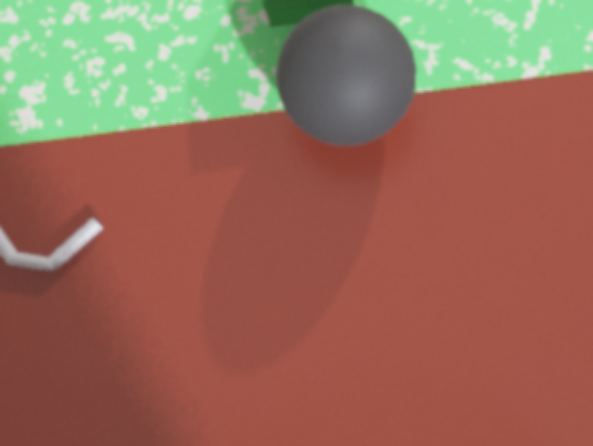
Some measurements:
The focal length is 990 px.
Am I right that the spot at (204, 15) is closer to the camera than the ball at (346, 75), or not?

no

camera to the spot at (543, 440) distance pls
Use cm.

roughly 27.3 centimetres

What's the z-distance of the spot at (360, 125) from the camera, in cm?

roughly 26.9 centimetres

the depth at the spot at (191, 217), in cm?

roughly 29.8 centimetres

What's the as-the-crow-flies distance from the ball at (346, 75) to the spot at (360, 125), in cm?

roughly 1.5 centimetres

